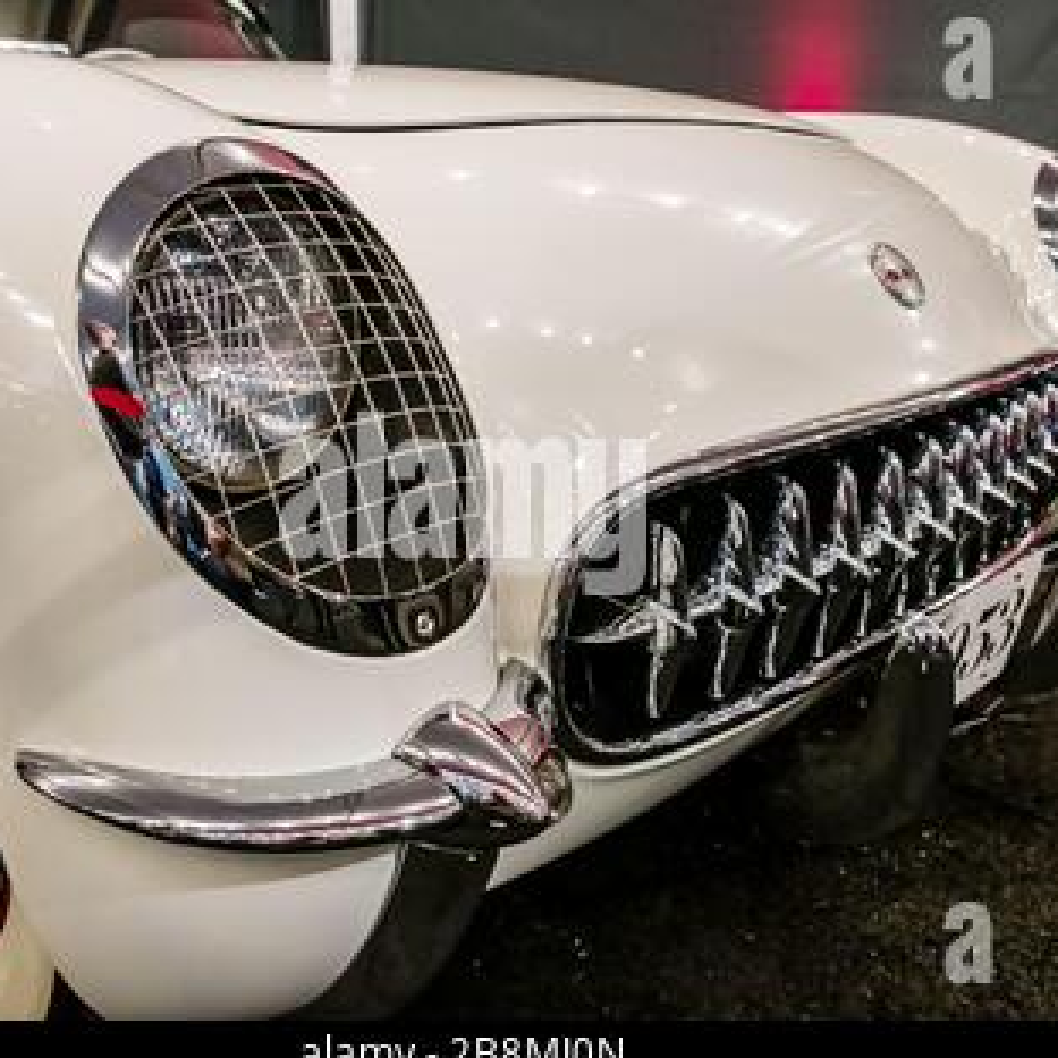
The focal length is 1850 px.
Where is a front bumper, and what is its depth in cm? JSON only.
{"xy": [529, 787], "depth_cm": 165.4}
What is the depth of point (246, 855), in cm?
165.2
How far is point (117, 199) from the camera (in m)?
1.684
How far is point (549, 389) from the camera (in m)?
1.924
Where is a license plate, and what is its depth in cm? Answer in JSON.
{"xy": [988, 624], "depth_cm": 228.4}
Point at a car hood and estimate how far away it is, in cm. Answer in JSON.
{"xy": [423, 96], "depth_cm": 231.9}
